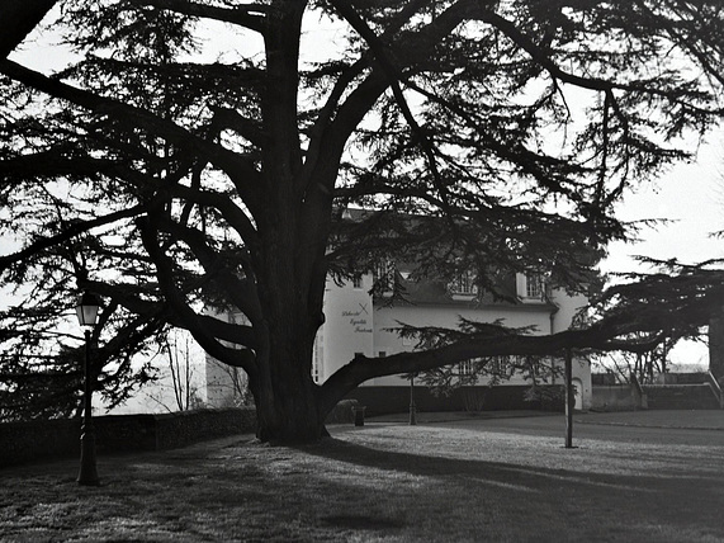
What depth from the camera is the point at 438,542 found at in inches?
370

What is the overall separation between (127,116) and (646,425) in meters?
24.3

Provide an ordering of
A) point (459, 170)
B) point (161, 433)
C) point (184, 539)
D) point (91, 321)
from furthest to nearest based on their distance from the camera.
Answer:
point (161, 433)
point (459, 170)
point (91, 321)
point (184, 539)

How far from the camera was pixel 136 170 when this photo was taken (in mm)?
17706

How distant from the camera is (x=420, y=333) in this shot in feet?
75.3

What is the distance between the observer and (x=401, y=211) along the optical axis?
2239 cm

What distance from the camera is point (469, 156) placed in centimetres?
1989

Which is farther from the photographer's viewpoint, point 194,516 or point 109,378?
point 109,378

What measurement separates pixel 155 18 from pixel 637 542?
42.8 feet

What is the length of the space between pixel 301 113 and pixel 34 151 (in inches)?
276

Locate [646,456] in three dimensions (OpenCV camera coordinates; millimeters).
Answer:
(5497, 3570, 19403)

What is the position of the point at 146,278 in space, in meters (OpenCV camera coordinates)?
(-4.94, 0.16, 22.99)

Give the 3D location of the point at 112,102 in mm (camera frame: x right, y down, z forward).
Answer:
(-4149, -2812, 16659)

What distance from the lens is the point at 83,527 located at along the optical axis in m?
11.0

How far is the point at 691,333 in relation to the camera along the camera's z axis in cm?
1784

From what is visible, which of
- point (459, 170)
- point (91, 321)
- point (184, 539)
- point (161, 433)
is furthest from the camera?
point (161, 433)

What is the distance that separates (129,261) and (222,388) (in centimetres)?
3201

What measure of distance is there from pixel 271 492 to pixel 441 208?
8.59 m

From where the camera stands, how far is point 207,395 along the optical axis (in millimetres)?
56318

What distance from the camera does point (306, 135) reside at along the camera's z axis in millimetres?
22579

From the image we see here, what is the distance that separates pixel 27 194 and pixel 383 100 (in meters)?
7.36

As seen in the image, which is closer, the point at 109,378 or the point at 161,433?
the point at 109,378
